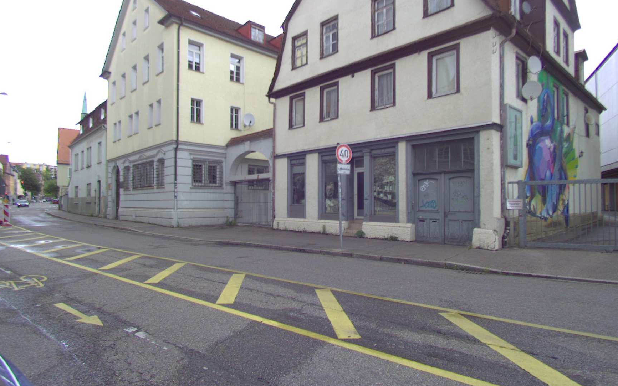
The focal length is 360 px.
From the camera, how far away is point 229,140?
20.9 meters

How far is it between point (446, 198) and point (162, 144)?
1494cm

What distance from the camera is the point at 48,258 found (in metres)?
8.97

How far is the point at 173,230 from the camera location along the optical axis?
1792 centimetres

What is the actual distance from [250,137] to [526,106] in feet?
41.4

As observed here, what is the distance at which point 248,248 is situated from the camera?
1207 centimetres

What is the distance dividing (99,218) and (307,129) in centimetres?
2072

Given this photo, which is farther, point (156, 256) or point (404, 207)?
point (404, 207)

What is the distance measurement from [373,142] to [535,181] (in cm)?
590

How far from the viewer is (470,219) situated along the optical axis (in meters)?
11.4

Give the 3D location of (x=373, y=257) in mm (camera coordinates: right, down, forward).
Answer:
(1754, 1716, 9881)

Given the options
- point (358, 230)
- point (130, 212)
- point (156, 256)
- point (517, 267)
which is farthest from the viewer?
point (130, 212)

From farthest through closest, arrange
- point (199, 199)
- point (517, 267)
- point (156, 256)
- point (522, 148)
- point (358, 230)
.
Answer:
point (199, 199) > point (358, 230) > point (522, 148) > point (156, 256) > point (517, 267)

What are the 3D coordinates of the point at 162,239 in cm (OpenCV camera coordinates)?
(-613, 189, 1452)

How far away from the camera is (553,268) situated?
812 cm

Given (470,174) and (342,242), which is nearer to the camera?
(470,174)

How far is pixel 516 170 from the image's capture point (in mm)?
11939

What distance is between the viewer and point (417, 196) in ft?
41.5

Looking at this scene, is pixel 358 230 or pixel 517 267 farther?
pixel 358 230

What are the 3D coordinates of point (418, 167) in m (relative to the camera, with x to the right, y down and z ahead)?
(3.96, -0.91, 13.22)

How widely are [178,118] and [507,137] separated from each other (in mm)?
15167

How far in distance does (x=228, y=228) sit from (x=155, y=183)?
17.4ft

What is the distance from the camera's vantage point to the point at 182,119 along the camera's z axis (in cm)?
1892
